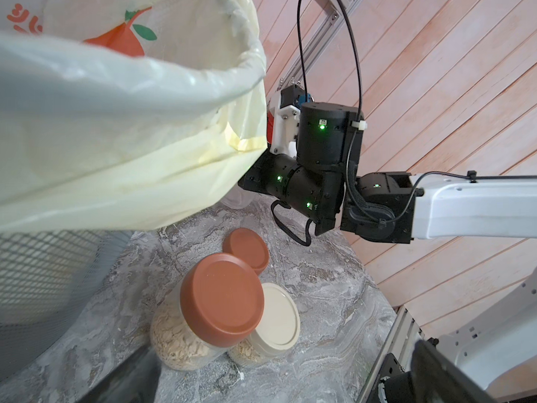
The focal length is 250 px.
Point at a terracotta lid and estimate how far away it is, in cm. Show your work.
Position in the image: (221, 290)
Edge pixels: (191, 269), (252, 330)
Apparent size = sqrt((252 - 191)^2 + (330 - 269)^2) = 86 px
Physical size ≈ 7.7 cm
Depth = focal length * physical size / apparent size = 250 * 7.7 / 86 = 22.4 cm
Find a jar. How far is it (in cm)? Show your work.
Position in the image: (208, 313)
Edge pixels: (178, 285), (236, 343)
Apparent size = sqrt((236 - 178)^2 + (343 - 285)^2) = 82 px
Physical size ≈ 7.2 cm
Depth = focal length * physical size / apparent size = 250 * 7.2 / 82 = 22.0 cm
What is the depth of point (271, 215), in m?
0.555
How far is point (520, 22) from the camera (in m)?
0.535
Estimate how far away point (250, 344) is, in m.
0.292
